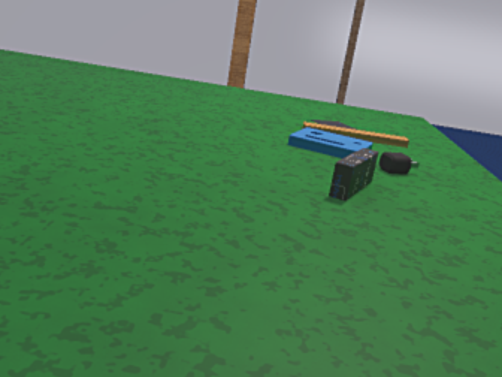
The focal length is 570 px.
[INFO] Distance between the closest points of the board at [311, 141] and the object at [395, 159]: 24 mm
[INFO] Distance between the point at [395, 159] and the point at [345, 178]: 144 mm
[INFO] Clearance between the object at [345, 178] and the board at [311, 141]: 74 mm
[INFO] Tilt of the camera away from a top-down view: 72 deg
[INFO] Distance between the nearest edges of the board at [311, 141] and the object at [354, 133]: 30 mm
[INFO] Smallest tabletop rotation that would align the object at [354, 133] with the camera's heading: 88 deg
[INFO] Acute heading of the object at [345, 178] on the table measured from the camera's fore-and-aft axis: 24 deg
